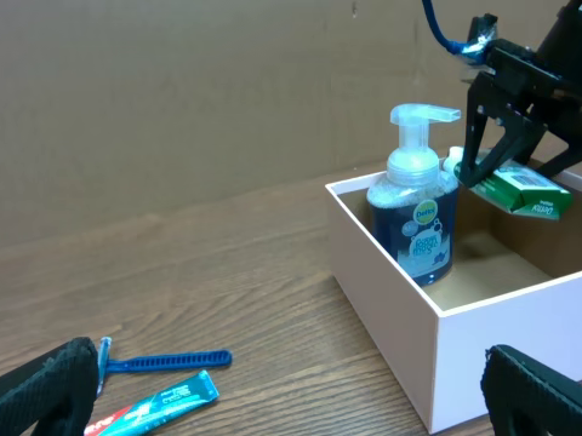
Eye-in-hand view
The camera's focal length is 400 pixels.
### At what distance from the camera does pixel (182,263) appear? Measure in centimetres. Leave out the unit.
47.0

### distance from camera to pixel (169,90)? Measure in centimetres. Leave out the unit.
53.5

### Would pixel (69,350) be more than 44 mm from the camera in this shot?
Yes.

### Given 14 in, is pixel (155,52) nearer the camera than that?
No.

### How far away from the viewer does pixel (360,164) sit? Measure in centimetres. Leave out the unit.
66.0

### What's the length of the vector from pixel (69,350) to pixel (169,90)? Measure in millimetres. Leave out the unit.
508

